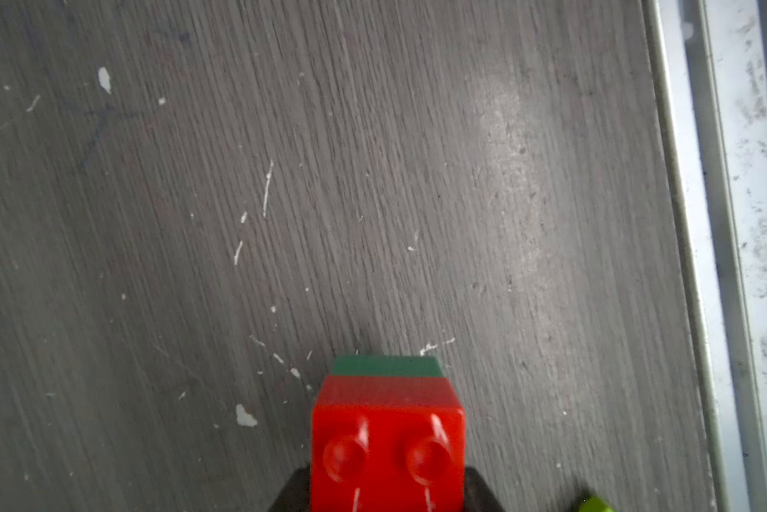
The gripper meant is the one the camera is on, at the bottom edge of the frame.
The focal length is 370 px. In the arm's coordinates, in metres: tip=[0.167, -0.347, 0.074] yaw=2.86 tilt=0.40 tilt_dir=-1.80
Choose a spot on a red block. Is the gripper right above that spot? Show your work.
Red block: pixel (386, 479)
Spot straight below the gripper: (378, 491)
Offset right in the picture ≈ 0.002 m
Offset up in the picture ≈ 0.017 m
Picture right, in the arm's axes = (cos(yaw), sin(yaw)) = (cos(2.86), sin(2.86)) = (-0.961, 0.278)
Picture up, in the arm's axes = (-sin(yaw), cos(yaw)) = (-0.278, -0.961)
Move = offset right × picture right + offset up × picture up = 0.002 × (-0.961, 0.278) + 0.017 × (-0.278, -0.961) = (-0.007, -0.016) m
Target = tip + move = (0.167, -0.347) + (-0.007, -0.016) = (0.160, -0.363) m
Distance to move = √((-0.007)² + (-0.016)²) = 0.017 m
Lined up (within 0.02 m)? 0.017 < 0.02, so yes
